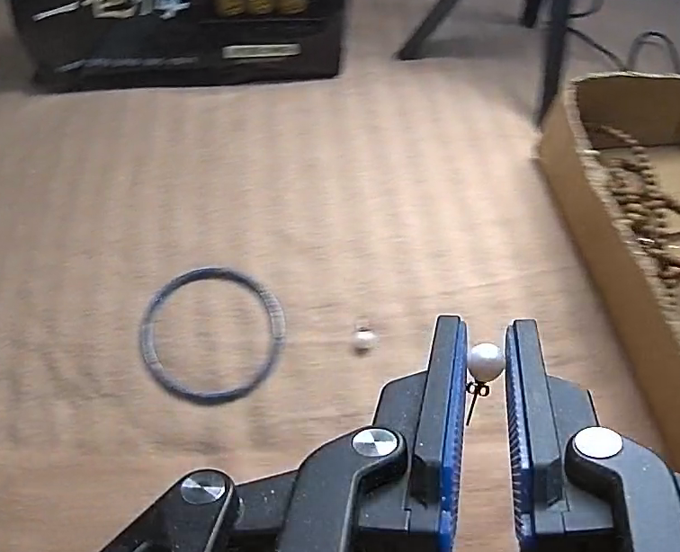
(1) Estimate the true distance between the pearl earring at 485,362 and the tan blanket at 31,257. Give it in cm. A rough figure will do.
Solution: Approximately 27 cm
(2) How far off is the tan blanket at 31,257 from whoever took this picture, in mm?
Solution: Approximately 285 mm
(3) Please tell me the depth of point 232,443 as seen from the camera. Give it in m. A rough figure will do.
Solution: Approximately 0.25 m
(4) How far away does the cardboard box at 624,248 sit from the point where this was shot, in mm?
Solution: Approximately 236 mm
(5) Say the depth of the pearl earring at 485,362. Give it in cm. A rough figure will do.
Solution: Approximately 13 cm
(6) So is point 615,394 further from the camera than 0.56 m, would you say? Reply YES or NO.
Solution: NO
